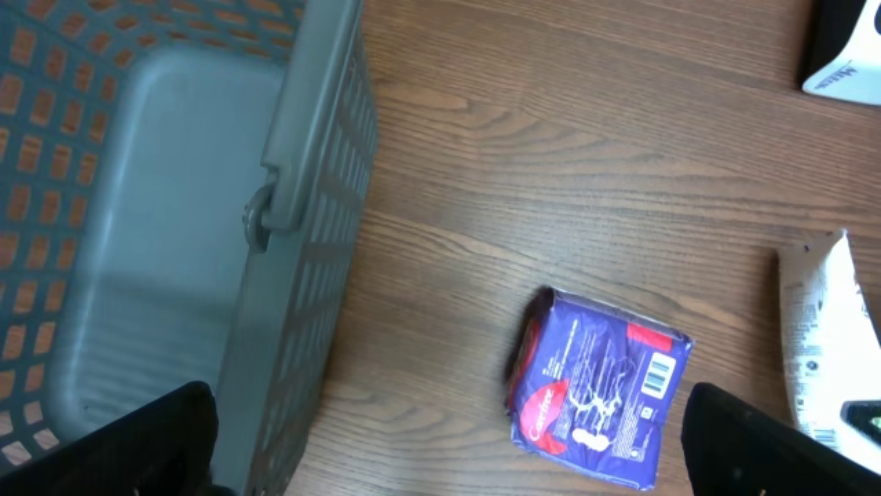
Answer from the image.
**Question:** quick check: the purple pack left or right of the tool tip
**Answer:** Right.

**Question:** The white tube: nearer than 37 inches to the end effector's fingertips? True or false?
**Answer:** True.

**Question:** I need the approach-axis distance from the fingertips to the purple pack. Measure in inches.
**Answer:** 8.1 inches.

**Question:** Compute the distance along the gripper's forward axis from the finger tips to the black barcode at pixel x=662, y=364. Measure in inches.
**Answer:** 8.0 inches.

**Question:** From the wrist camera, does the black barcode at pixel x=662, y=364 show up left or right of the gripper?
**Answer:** Right.

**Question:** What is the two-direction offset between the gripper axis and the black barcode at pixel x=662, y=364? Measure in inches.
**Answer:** 6.8 inches to the right, 6.4 inches down.

